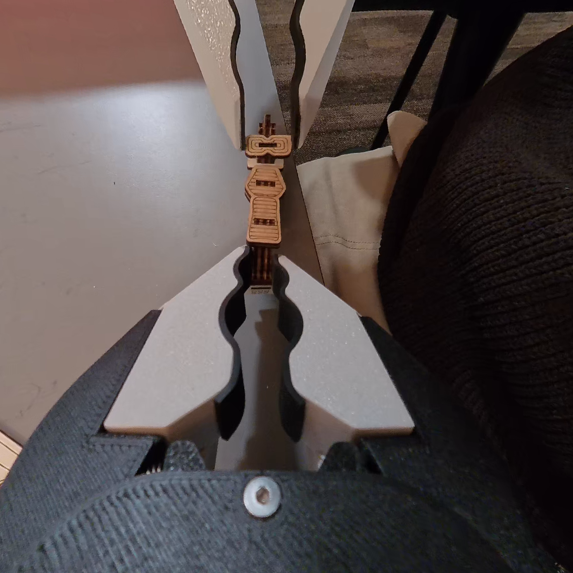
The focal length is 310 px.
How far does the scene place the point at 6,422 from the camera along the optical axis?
0.445 feet

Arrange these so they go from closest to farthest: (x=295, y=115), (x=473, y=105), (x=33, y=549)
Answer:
1. (x=33, y=549)
2. (x=295, y=115)
3. (x=473, y=105)

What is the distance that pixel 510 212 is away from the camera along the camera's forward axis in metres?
0.16

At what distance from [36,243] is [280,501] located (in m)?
0.19

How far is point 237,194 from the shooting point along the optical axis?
189mm

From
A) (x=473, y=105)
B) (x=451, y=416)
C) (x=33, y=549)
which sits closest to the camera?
(x=33, y=549)

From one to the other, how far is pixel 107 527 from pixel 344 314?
73mm

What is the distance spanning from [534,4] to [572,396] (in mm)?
291

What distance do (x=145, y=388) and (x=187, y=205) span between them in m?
0.14

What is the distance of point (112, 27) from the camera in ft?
0.75

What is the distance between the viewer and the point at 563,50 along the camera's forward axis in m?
0.21

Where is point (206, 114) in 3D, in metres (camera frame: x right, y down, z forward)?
(-0.055, -0.117, 0.208)

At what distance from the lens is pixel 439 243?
7.68 inches

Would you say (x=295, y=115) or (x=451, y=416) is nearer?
(x=451, y=416)

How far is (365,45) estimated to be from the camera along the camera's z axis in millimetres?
1335

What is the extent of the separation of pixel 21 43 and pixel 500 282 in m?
0.35

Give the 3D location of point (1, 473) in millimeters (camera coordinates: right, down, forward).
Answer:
(-123, 80, 127)

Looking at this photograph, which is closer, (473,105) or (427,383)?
(427,383)

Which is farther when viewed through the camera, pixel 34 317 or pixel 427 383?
pixel 34 317

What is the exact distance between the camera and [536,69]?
0.21 m

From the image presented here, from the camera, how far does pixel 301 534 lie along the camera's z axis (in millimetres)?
47

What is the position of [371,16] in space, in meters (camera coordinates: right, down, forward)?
(0.370, -1.202, 1.405)

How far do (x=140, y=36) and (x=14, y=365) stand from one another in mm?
243
